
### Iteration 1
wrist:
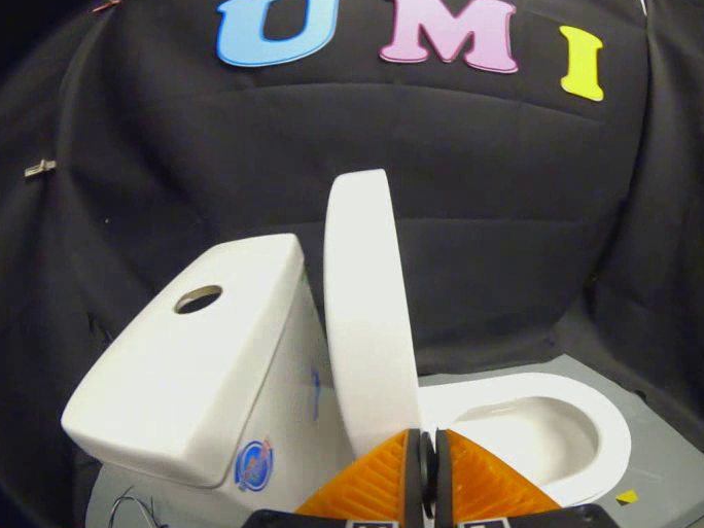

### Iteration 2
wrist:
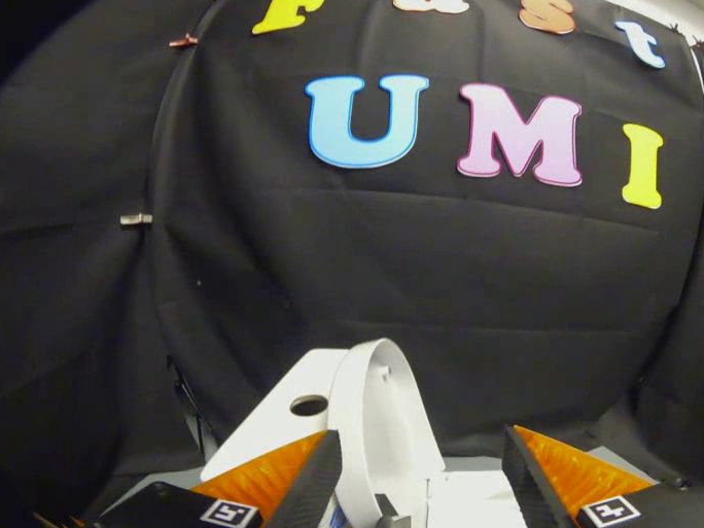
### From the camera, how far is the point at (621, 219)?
around 751 millimeters

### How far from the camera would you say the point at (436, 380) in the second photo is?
around 931 millimeters

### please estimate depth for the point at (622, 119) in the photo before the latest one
around 737 millimeters

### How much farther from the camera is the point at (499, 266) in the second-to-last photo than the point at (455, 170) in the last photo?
139 millimeters

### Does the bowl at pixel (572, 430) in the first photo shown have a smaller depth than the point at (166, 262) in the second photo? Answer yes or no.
yes

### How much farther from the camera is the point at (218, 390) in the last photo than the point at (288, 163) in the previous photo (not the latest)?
281 millimeters

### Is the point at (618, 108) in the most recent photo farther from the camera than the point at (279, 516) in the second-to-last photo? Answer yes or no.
yes

